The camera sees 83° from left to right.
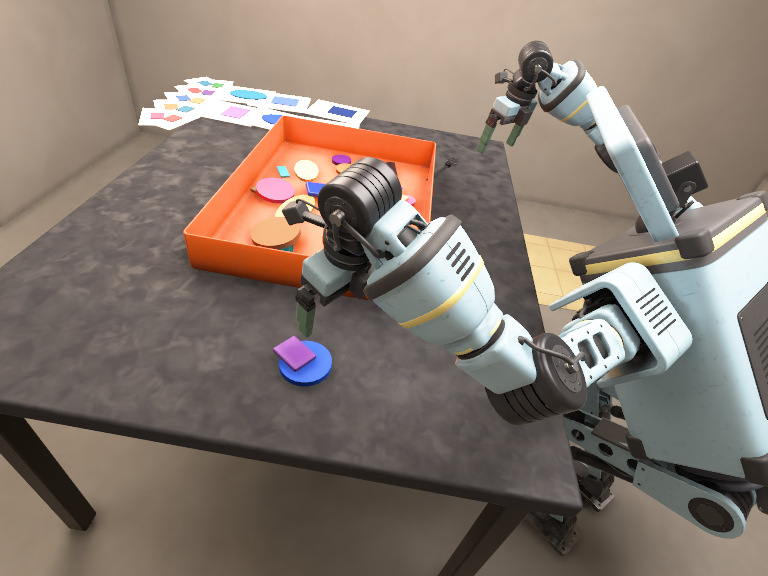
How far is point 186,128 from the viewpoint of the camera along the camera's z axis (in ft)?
4.522

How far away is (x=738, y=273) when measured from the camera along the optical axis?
0.760 m

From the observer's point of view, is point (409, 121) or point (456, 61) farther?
point (409, 121)

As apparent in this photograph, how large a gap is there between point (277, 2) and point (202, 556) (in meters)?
2.541

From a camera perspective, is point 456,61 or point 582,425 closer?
point 582,425

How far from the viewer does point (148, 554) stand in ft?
3.747

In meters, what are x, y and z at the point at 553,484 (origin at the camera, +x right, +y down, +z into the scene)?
(0.254, 0.294, 0.650)

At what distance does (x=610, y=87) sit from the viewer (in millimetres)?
2404

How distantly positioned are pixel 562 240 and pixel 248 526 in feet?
7.236

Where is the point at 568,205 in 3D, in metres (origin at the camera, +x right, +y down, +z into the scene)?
(1.229, -0.550, 2.890)

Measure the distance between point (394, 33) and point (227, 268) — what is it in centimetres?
203.5

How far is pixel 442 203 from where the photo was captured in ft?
4.054

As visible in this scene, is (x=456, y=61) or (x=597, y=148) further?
(x=456, y=61)

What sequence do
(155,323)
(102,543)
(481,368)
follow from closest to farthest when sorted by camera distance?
(481,368) < (155,323) < (102,543)

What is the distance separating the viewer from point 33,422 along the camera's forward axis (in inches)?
53.62

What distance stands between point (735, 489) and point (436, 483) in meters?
0.655

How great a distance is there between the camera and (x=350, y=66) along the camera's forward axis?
98.26 inches

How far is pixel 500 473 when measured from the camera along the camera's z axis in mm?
652

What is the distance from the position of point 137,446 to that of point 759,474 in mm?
1544

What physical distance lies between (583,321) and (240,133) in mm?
1187

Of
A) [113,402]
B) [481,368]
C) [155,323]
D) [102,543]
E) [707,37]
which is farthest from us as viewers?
[707,37]

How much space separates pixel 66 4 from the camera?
2.160 metres

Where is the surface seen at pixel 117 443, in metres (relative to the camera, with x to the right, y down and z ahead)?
(-0.828, 0.483, 1.347)
